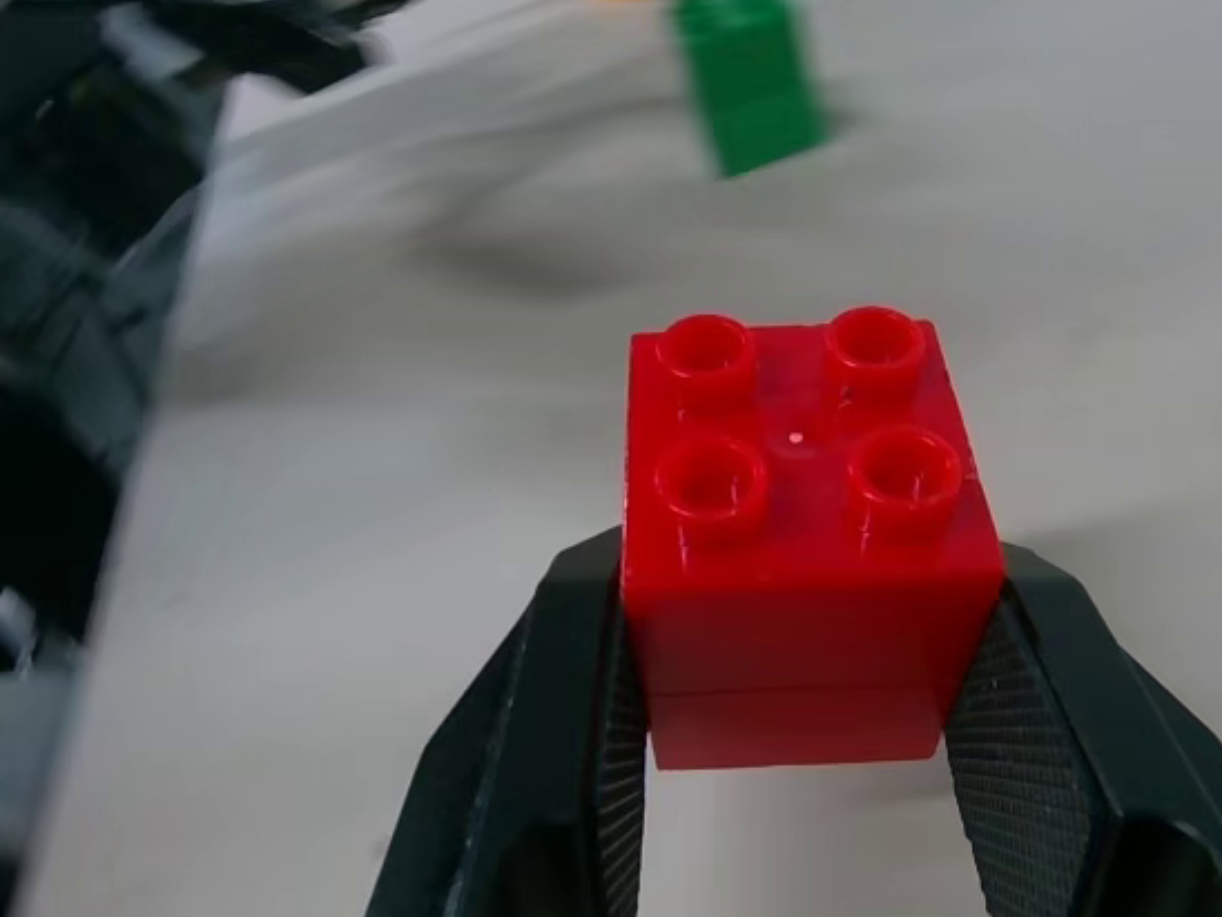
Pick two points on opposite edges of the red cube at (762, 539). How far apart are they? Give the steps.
True size ≈ 3.0 cm
Edge pixels: (626, 545), (994, 529)
Apparent size = √((994 − 626)² + (545 − 529)²) = 368 px
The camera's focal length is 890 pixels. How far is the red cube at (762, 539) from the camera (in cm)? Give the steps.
Depth = focal length × true size ÷ apparent size = 890 × 3.0 ÷ 368 = 7.3 cm
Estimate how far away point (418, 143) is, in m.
0.296
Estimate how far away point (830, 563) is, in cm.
7.1
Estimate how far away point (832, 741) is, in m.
0.087
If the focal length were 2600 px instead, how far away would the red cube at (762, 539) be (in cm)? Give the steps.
Depth = focal length × true size ÷ apparent size = 2600 × 3.0 ÷ 368 = 21.2 cm
